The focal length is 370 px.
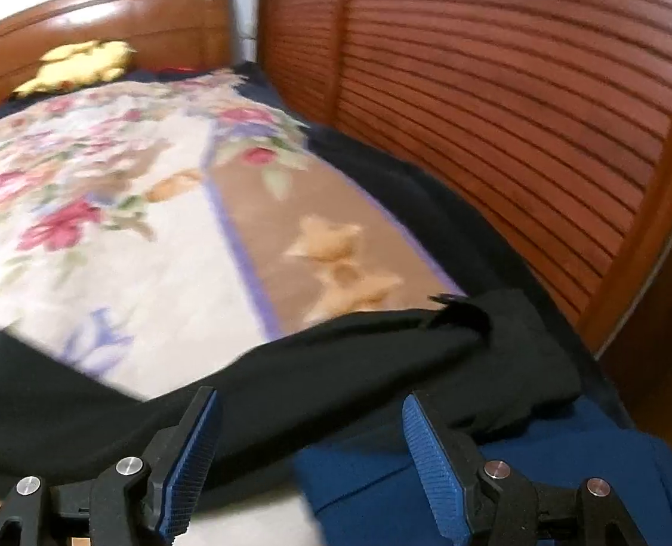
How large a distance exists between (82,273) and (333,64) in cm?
63.4

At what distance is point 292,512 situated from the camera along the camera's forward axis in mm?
175

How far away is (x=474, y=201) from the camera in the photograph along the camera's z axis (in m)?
0.452

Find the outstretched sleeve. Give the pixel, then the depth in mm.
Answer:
(382, 358), 208 mm

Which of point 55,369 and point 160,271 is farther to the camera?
point 160,271

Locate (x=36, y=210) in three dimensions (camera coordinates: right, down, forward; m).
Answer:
(-0.469, -0.111, 0.435)

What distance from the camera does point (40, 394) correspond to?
0.163 m

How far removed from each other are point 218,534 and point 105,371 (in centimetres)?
16.0

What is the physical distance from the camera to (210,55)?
4.415 feet

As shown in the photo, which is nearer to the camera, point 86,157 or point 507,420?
point 507,420

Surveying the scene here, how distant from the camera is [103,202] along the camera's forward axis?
1.458ft

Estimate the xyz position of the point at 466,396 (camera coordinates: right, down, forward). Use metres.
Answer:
(0.072, 0.066, 0.184)

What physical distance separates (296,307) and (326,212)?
0.118 metres

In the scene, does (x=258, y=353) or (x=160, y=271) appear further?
(x=160, y=271)

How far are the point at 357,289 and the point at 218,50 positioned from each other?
5.073ft

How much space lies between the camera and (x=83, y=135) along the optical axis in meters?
0.748

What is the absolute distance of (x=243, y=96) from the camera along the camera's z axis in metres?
0.940

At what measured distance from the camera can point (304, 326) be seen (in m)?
0.274
